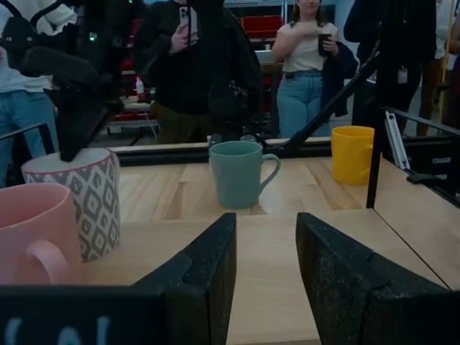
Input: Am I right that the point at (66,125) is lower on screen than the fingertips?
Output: No.
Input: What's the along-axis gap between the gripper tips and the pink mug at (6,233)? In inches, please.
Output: Still 3.4 in.
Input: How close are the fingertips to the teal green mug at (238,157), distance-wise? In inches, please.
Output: Around 14.8 in, I'd say.
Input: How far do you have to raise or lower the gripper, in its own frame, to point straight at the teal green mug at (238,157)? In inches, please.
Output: It's 3.3 in down.
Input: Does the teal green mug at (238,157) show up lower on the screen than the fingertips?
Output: No.
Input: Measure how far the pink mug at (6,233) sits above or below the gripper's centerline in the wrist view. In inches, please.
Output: 2.1 in down in the wrist view.
